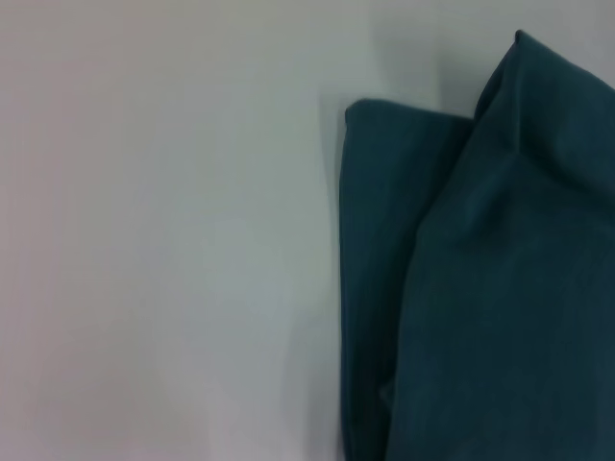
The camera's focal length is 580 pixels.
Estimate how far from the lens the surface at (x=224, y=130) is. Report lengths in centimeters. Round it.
About 25 cm.
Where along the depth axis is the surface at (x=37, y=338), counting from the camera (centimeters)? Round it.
About 21 cm.
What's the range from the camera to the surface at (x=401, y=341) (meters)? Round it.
About 0.24 m.
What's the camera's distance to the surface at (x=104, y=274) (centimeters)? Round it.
About 22 cm.
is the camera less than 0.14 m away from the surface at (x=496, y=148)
No.
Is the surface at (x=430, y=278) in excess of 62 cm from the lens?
No.
